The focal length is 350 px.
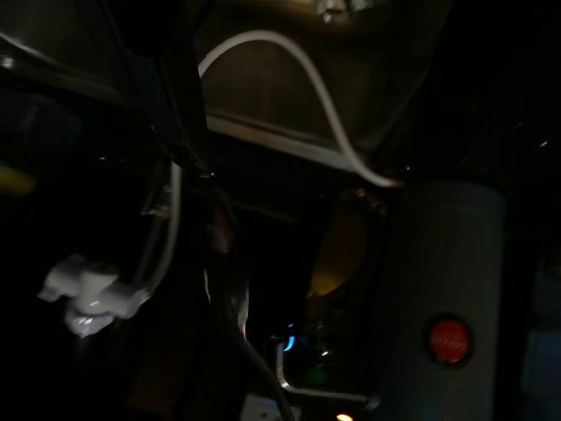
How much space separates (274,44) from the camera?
0.458 meters

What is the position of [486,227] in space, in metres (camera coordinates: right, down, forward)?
(0.207, 0.009, 0.344)

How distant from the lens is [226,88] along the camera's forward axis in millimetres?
461

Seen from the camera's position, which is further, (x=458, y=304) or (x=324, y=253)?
(x=324, y=253)

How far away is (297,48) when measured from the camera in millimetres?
426

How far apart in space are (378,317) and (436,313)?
0.062 m

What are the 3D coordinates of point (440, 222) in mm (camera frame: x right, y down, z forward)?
(164, 4, 350)

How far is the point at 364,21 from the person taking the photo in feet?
1.411

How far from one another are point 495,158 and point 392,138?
0.324ft

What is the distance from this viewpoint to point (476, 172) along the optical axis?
1.110ft

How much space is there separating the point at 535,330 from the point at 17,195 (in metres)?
0.744

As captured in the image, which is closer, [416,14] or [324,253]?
[416,14]

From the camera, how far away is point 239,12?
0.462m

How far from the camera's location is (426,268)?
34.1 centimetres

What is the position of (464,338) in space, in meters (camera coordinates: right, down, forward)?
(0.170, 0.109, 0.314)

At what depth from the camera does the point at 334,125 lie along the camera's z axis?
41.8 centimetres

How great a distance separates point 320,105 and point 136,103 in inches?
15.69

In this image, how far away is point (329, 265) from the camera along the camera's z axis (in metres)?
0.482

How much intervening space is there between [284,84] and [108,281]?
0.317m

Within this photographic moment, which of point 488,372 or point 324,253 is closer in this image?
point 488,372

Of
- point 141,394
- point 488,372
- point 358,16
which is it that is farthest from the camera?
point 141,394

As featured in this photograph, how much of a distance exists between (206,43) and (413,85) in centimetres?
28.6

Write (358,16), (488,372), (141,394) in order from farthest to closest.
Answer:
1. (141,394)
2. (358,16)
3. (488,372)
